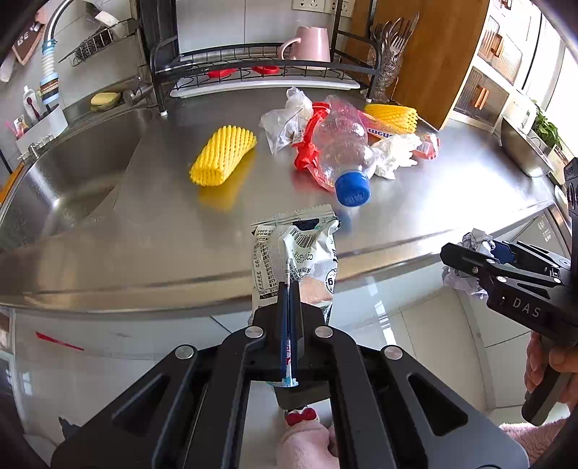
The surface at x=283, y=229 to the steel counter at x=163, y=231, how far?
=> approx. 11.8 centimeters
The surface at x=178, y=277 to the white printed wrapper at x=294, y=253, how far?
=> approx. 9.8 centimeters
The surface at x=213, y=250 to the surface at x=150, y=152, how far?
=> approx. 19.5 centimeters
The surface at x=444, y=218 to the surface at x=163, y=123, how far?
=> approx. 43.5 centimeters
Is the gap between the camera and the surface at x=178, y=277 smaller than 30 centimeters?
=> yes
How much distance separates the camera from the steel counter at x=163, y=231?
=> approx. 18.2 centimeters
